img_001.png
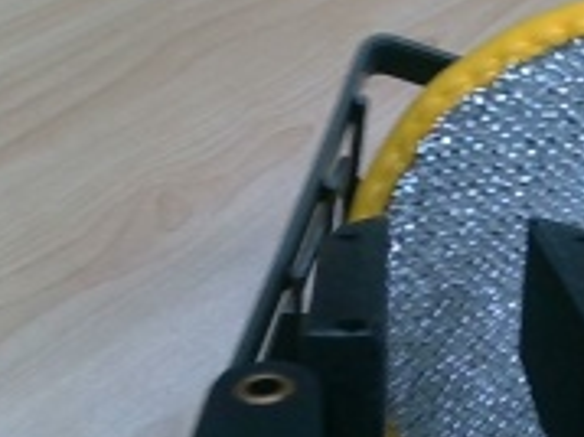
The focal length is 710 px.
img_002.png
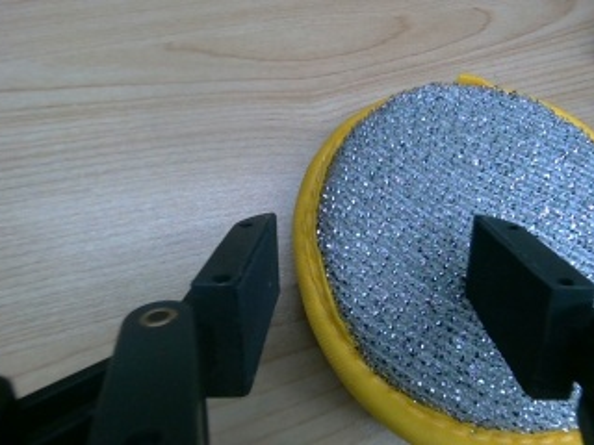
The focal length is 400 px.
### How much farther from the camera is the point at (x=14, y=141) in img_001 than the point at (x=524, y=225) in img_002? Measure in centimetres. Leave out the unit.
14.4

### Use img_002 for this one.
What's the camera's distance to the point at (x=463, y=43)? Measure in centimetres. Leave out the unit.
16.8

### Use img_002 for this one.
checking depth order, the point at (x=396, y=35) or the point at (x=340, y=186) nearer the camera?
point at (x=340, y=186)

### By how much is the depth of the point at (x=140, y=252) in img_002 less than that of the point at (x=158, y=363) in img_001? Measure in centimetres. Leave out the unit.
8.9

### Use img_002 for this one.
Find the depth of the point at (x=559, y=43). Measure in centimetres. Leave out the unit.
17.4

